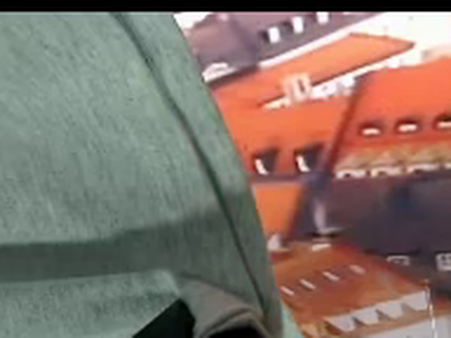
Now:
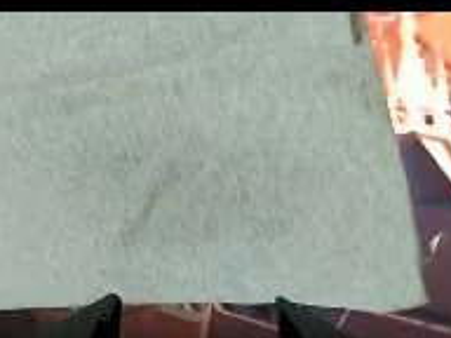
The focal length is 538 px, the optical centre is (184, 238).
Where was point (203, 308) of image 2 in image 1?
out of view
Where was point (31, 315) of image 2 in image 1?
out of view
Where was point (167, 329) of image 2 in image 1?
out of view
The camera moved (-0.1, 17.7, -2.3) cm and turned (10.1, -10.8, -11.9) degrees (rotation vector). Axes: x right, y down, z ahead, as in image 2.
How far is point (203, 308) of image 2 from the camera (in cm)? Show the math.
Same point in image 1: out of view, so can't triangulate
Depth by eye ≈ 33.8 cm
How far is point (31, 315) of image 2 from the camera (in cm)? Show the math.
Same point in image 1: out of view, so can't triangulate
Depth by eye ≈ 41.3 cm
